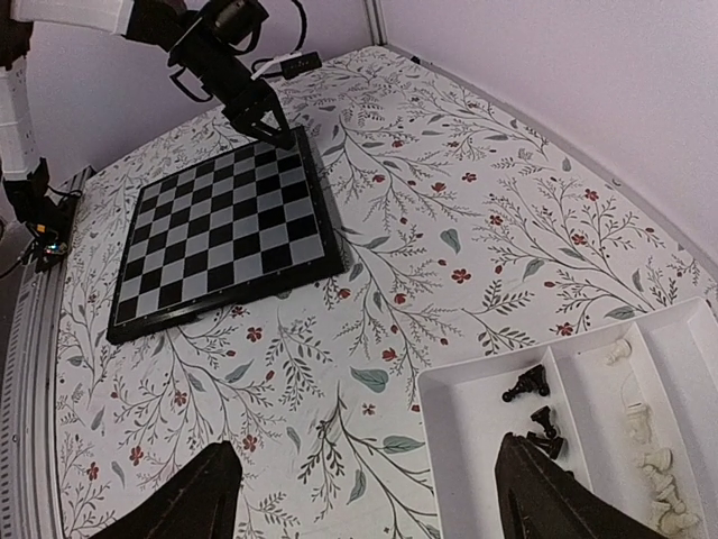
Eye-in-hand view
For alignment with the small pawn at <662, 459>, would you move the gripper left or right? Right
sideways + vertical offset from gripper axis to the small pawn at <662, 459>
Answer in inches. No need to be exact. Right: 9 inches, down: 5 inches
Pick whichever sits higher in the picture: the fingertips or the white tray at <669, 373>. The white tray at <669, 373>
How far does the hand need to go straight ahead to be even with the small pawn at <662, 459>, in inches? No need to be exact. 2 inches
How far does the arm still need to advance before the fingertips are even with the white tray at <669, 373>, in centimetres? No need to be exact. 12 centimetres
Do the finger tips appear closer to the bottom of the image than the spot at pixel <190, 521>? No
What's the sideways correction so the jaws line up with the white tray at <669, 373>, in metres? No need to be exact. Right: 0.26 metres
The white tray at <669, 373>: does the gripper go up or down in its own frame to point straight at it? Down
